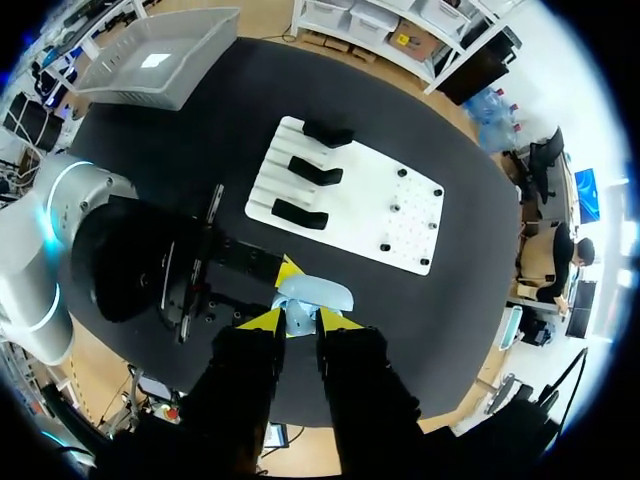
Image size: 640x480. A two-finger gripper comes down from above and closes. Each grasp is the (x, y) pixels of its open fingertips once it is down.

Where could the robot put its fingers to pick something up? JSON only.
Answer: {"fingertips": [[263, 206], [329, 227]]}

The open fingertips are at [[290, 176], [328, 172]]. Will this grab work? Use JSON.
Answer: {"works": false, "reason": "too_narrow"}

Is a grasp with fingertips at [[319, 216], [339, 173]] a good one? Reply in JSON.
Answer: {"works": false, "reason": "blocked"}

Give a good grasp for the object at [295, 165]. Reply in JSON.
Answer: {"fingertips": [[306, 189], [317, 161]]}

